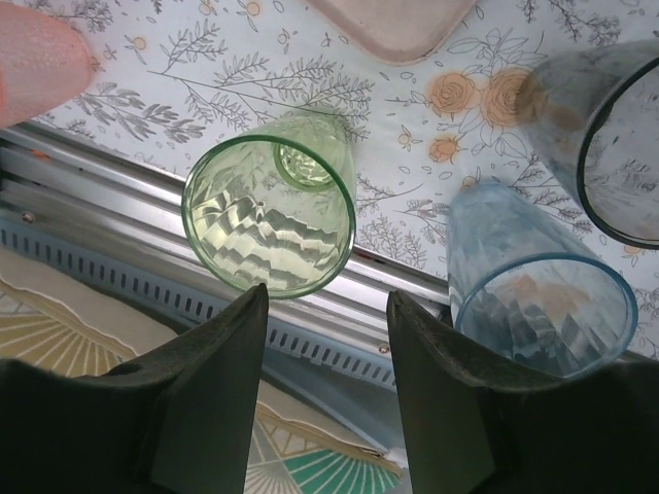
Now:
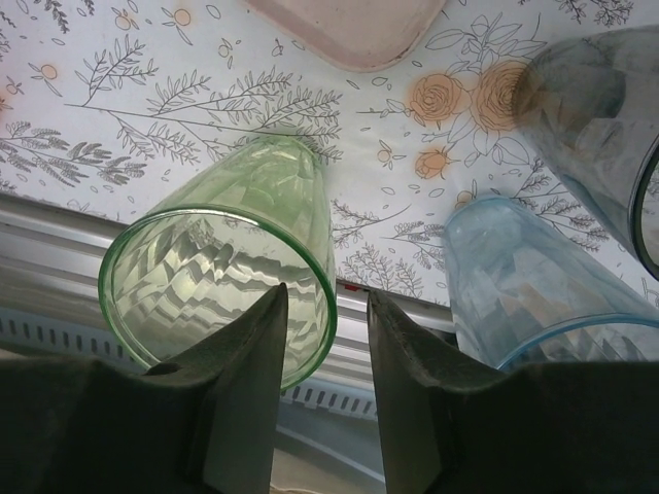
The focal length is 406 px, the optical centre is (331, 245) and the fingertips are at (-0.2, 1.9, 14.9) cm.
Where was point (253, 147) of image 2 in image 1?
[296, 121]
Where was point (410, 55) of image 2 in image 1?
[433, 55]
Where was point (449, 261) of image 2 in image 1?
[450, 238]
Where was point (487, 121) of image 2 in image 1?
[493, 118]
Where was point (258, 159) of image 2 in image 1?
[299, 131]
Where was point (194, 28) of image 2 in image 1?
[261, 18]
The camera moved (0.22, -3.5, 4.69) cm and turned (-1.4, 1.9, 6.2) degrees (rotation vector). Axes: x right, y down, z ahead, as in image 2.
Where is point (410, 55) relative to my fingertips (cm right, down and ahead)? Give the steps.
Match in image 1: (433, 55)
Lens distortion: small
With the camera's turn undone = (433, 55) rotated by (1.4, -1.9, -6.2) degrees = (398, 35)
Parallax in y = 35 - 55 = -20 px
Pixels from centre = 35 - 245 = -210 px
Depth = (focal length × move down - pixels from centre × move ahead) / parallax = (406 × (-3.5) - (-210) × 4.69) / (-20) = (-1421 - (-984.9)) / (-20) = -436.1 / (-20) = 21.8 cm
Right of the camera = (x - centre x) × depth / focal length = (410 - 331) × 21.8 / 406 = 4.2 cm
Down from the camera = (y - centre y) × depth / focal length = (55 - 245) × 21.8 / 406 = -10.2 cm
From the fingertips = (right, down, depth) - fingertips = (4.2, -10.2, 21.8) - (-0.2, 1.9, 14.9) = (4.4, -12.1, 6.9) cm
Between the fingers? no
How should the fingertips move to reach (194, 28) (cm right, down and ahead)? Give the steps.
Match in image 1: (261, 18)
Lens distortion: small
With the camera's turn undone = (261, 18) rotated by (1.4, -1.9, -6.2) degrees = (221, 13)
Parallax in x = 221 - 194 = 27 px
Pixels from centre = 221 - 331 = -110 px
Depth = (focal length × move right - pixels from centre × move ahead) / parallax = (406 × 0.22 - (-110) × 4.69) / 27 = (89.32 - (-515.9)) / 27 = 605.22 / 27 = 22.4 cm
Right of the camera ≈ -7.7 cm
Down from the camera ≈ -12.1 cm
From the fingertips = (right, down, depth) - fingertips = (-7.7, -12.1, 22.4) - (-0.2, 1.9, 14.9) = (-7.5, -14.0, 7.5) cm
Between the fingers? no
